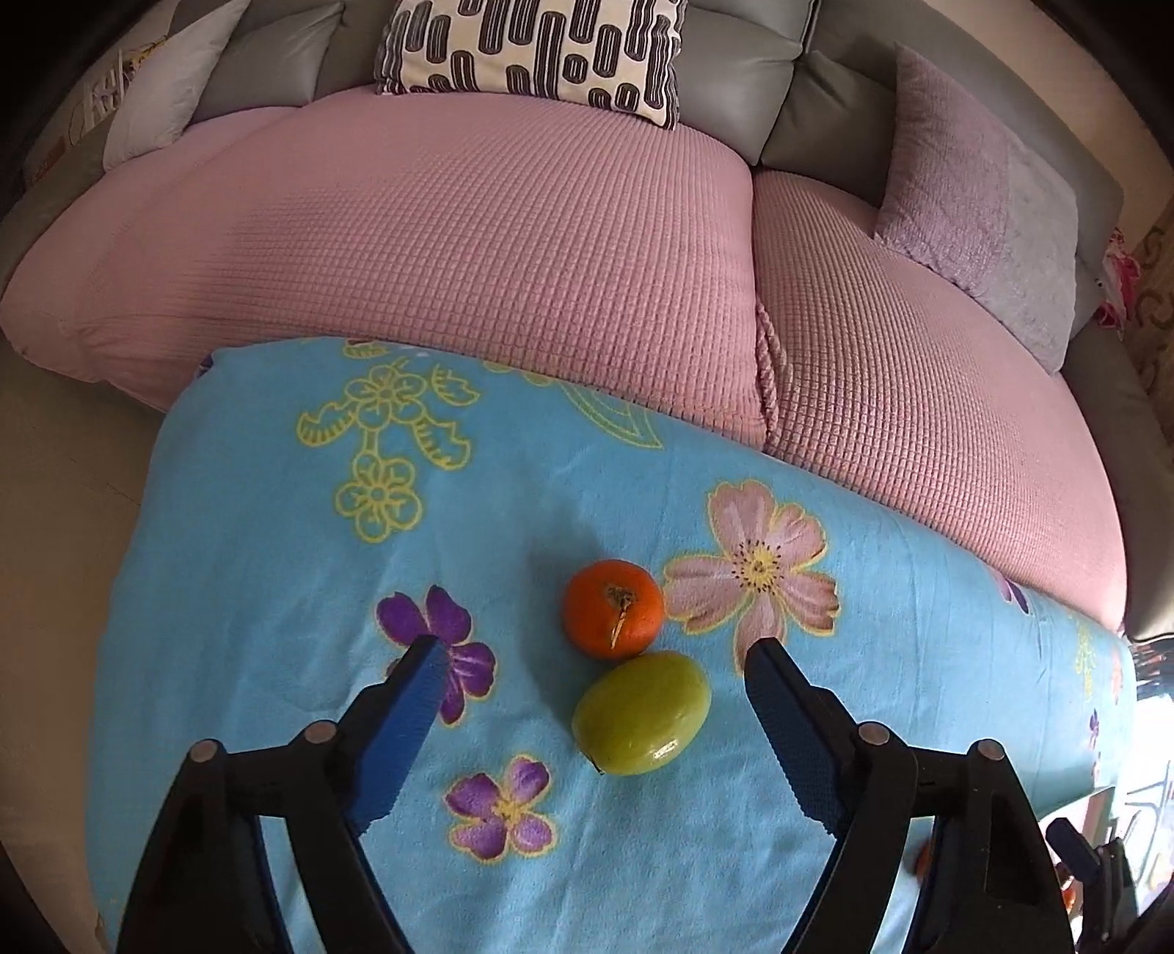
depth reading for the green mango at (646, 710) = 133 mm.
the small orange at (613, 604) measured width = 35 mm.
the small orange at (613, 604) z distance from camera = 146 mm.
